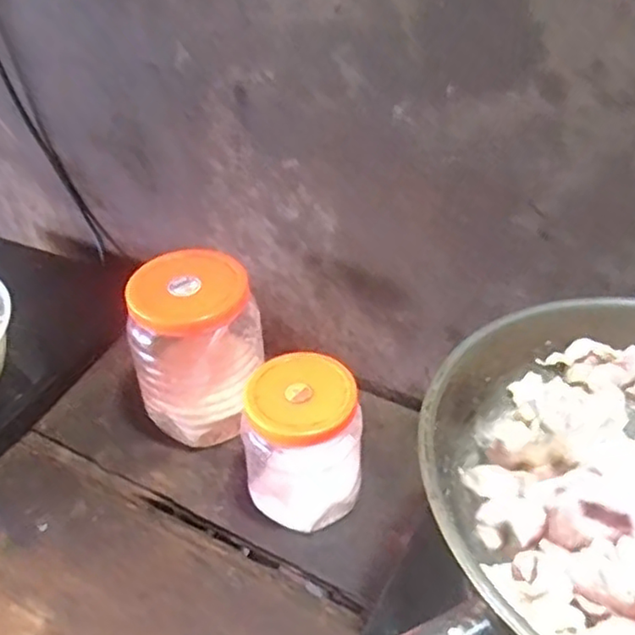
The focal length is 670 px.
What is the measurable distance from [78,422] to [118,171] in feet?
0.925

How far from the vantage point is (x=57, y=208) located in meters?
0.834

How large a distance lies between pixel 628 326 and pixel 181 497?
422 mm

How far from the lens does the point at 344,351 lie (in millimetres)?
716

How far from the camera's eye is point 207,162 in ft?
2.158

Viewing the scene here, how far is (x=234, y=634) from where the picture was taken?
1.673 feet

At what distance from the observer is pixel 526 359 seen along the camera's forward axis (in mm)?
495

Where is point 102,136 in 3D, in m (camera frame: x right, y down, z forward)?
(-0.235, -0.197, 0.728)

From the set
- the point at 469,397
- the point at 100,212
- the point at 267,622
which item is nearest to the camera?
the point at 469,397

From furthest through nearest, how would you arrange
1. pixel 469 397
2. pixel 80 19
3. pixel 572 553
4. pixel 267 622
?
pixel 80 19, pixel 267 622, pixel 469 397, pixel 572 553

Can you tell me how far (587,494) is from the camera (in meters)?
0.365

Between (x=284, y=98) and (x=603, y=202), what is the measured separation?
0.270 metres

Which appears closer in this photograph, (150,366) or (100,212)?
(150,366)

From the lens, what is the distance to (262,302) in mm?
751

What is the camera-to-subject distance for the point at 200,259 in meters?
0.615

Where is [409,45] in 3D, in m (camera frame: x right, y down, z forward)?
(0.067, -0.199, 0.488)

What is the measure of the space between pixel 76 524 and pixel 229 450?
6.05 inches

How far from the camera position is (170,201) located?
2.433 ft

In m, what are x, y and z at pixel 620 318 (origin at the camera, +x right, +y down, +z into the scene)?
(0.223, 0.001, 0.490)

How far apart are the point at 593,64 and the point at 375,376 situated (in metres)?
0.380

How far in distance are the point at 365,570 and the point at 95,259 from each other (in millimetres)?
512

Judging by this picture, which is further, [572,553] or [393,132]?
[393,132]

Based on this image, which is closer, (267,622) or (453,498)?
(453,498)
